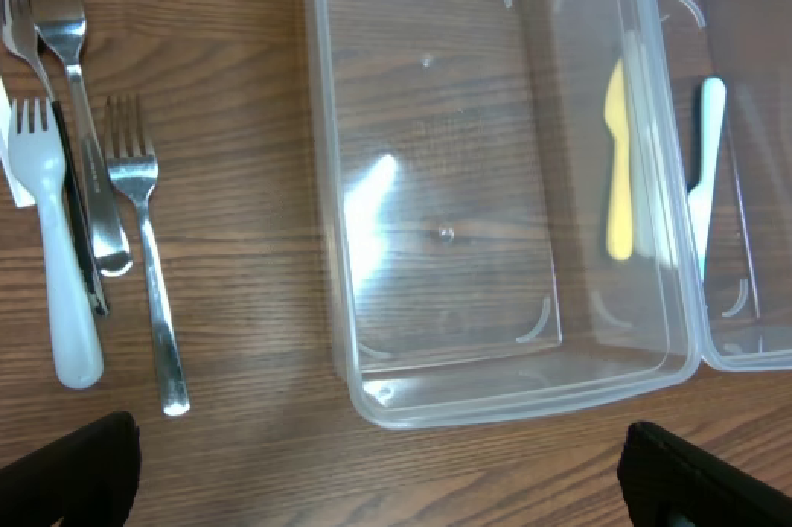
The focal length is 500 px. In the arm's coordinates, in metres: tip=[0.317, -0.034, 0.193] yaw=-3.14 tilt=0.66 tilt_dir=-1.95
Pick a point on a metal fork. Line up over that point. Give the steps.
Metal fork: at (20, 38)
Where the gripper would land: (283, 367)
Offset right in the image ≈ -0.150 m
Offset up in the image ≈ 0.176 m
Image right, in the arm's axes = (cos(yaw), sin(yaw)) = (cos(-3.14), sin(-3.14)) = (-1.000, -0.002)
Image up, in the arm's axes = (-sin(yaw), cos(yaw)) = (0.002, -1.000)
Move = offset right × image right + offset up × image up = -0.150 × (-1.000, -0.002) + 0.176 × (0.002, -1.000) = (0.150, -0.176) m
New position = tip + move = (0.317, -0.034) + (0.150, -0.176) = (0.467, -0.210) m
Length of the move = √(0.150² + (-0.176)²) = 0.231 m
Lined up before moving (within 0.02 m)? 0.231 ≥ 0.02, so no
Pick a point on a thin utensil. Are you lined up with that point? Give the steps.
Thin utensil: at (37, 159)
Where the gripper would land: (283, 367)
Offset right in the image ≈ -0.134 m
Offset up in the image ≈ 0.108 m
Image right, in the arm's axes = (cos(yaw), sin(yaw)) = (cos(-3.14), sin(-3.14)) = (-1.000, -0.002)
Image up, in the arm's axes = (-sin(yaw), cos(yaw)) = (0.002, -1.000)
Move = offset right × image right + offset up × image up = -0.134 × (-1.000, -0.002) + 0.108 × (0.002, -1.000) = (0.134, -0.108) m
New position = tip + move = (0.317, -0.034) + (0.134, -0.108) = (0.451, -0.142) m
Length of the move = √(0.134² + (-0.108)²) = 0.172 m
Lined up (within 0.02 m)? 0.172 ≥ 0.02, so no
